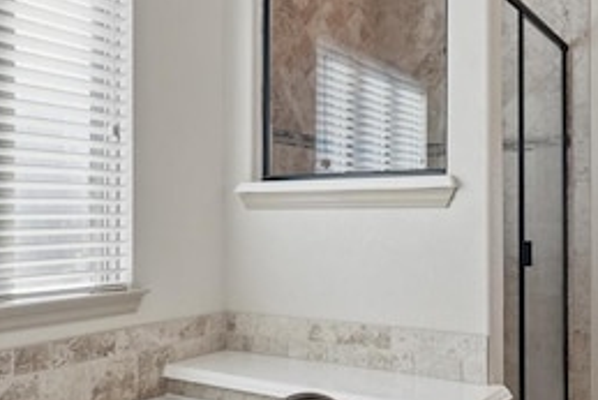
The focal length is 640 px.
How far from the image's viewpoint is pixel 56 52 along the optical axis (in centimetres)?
199

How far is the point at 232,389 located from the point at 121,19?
1238 millimetres

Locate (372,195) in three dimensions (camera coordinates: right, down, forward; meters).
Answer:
(0.25, -0.01, 2.08)

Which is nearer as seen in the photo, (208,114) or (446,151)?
(446,151)

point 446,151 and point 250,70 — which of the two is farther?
point 250,70

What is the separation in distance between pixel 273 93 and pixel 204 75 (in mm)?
260

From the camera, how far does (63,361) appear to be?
6.43 ft

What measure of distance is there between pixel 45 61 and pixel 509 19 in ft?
4.93

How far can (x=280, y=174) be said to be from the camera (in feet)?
7.82

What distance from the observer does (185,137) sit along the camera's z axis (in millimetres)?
2360

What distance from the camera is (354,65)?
89.4 inches

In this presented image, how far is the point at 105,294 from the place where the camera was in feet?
6.76

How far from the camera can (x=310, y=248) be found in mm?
2251

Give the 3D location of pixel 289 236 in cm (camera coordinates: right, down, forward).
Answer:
(-2, 13, 231)

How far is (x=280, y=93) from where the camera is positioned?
2420 millimetres

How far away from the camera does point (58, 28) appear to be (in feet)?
6.54

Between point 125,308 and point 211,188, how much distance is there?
550 mm

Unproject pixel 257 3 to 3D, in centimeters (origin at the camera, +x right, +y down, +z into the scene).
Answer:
(-14, -73, 244)

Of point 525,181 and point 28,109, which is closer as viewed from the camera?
point 28,109

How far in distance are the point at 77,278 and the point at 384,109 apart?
3.64 feet

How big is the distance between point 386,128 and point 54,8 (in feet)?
3.50
